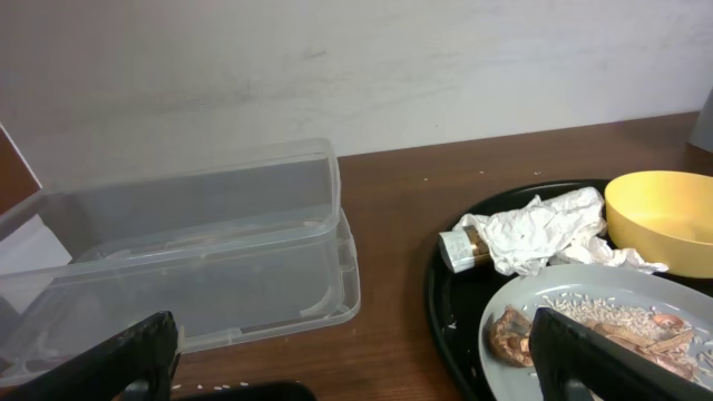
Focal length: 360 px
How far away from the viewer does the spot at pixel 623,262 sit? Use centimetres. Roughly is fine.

30 centimetres.

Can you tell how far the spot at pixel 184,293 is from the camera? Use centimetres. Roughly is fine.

Close to 28 centimetres.

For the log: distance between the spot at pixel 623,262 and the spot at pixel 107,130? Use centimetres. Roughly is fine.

71 centimetres or so.

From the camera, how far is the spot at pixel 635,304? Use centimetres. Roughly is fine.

It's about 28 centimetres away.

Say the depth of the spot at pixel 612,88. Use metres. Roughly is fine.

I'd say 0.59 metres.

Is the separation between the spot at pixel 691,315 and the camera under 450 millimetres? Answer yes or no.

Yes

